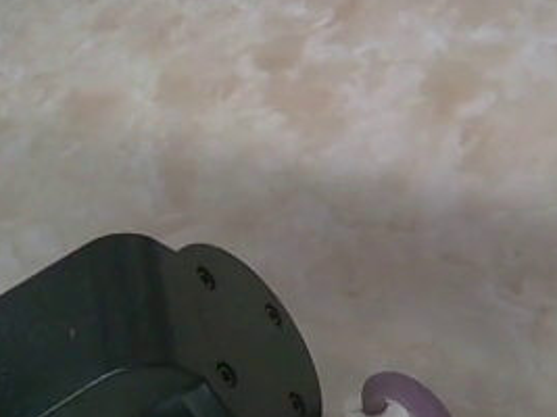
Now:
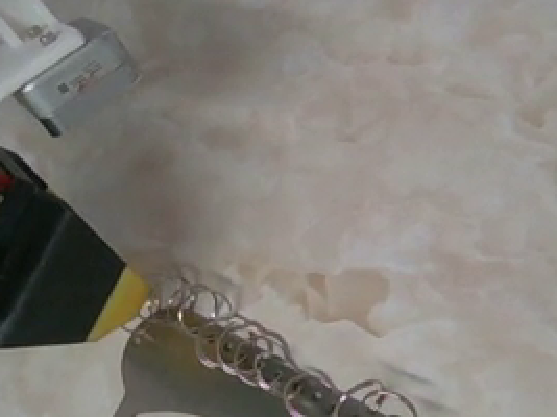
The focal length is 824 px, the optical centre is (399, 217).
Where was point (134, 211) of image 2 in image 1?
hidden
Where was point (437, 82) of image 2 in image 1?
[430, 249]
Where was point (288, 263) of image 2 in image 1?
hidden
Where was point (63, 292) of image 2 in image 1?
moved
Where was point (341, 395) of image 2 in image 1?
out of view
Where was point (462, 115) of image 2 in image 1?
[452, 280]
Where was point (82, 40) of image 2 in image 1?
moved
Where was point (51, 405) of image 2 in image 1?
out of view
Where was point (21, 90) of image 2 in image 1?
moved
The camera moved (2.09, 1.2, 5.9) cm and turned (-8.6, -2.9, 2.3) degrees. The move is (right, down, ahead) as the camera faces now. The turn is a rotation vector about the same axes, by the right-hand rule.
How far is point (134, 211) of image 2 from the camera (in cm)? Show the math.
In image 1: hidden, so can't triangulate
Estimated depth ≈ 41.0 cm
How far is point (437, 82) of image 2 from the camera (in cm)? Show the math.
In image 1: (430, 249)
Lens distortion: small
With the camera's turn undone = (430, 249) rotated by (8.6, 2.9, -2.3) degrees = (471, 123)
Disparity in y = 123 - 82 = 41 px
Pixels from centre = 123 - 217 = -94 px
Depth = (focal length * move down - pixels from centre * move ahead) / disparity = (824 * 1.2 - (-94) * 5.9) / 41 = (988.8 - (-554.6)) / 41 = 1543.4 / 41 = 37.6 cm
